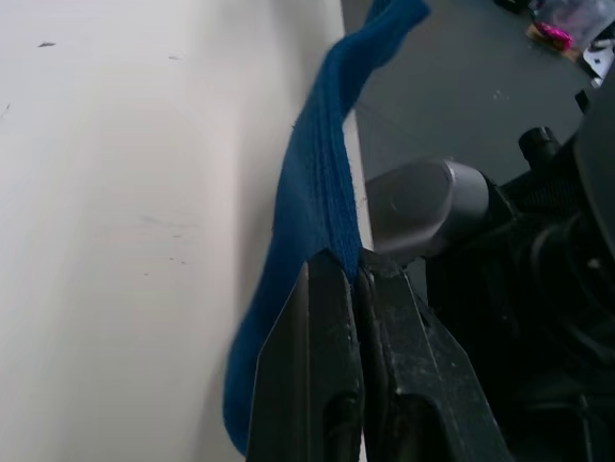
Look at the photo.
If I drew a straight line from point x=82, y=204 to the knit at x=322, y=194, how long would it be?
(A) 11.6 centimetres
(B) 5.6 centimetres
A
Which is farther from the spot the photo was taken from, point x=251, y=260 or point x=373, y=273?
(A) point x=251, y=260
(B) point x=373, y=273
A
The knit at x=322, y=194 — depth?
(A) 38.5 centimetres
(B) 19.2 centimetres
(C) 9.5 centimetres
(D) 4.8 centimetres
C
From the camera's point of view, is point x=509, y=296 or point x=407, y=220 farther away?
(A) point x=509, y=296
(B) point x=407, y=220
B
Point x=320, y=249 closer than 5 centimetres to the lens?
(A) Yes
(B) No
B
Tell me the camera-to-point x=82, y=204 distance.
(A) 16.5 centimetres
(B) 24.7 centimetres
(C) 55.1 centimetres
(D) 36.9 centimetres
A
